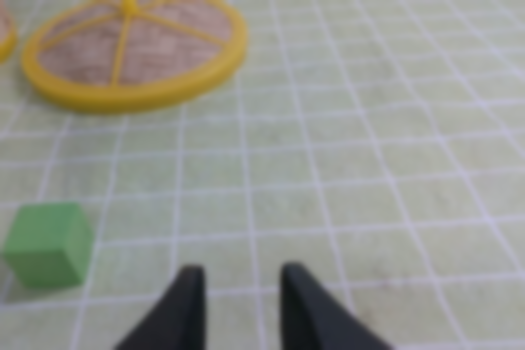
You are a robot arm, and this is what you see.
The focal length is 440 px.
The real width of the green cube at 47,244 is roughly 5.3 cm.
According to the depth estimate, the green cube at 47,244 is 23.9 cm from the camera.
